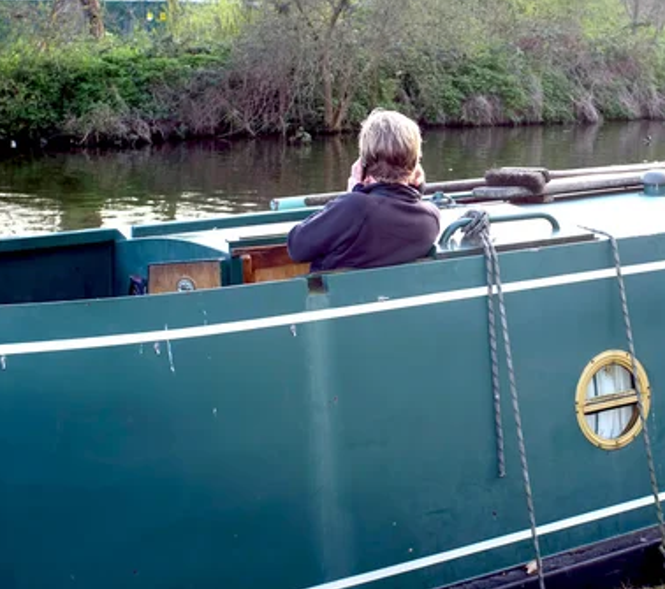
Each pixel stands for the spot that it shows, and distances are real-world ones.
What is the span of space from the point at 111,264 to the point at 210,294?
189 centimetres

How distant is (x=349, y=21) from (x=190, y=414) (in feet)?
71.0

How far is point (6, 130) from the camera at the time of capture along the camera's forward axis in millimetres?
22565

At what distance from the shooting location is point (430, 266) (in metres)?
4.07

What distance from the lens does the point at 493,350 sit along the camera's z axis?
14.0ft

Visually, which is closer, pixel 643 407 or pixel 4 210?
pixel 643 407

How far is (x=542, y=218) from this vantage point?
4.89 metres

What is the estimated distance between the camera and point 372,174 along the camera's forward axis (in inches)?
161

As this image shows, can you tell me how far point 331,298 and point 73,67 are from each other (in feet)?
68.4

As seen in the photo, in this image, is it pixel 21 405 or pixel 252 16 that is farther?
pixel 252 16

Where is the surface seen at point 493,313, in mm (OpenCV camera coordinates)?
(563, 67, 4237)

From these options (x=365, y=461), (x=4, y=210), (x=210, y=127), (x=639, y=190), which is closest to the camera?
(x=365, y=461)

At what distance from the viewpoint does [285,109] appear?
24838 mm

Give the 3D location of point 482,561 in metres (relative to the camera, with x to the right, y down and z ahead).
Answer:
(0.54, 0.96, 4.40)

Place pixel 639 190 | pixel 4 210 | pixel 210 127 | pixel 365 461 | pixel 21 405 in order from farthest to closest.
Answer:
pixel 210 127, pixel 4 210, pixel 639 190, pixel 365 461, pixel 21 405

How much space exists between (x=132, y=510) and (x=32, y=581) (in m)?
0.35

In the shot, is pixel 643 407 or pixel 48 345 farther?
pixel 643 407

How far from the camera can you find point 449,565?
14.1 ft

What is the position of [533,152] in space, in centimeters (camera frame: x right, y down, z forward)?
(367, -260, 2198)

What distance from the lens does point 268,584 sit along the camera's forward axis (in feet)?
12.8

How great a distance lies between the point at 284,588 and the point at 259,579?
0.35 ft

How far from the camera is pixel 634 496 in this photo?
4792mm

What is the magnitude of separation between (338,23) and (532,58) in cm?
717
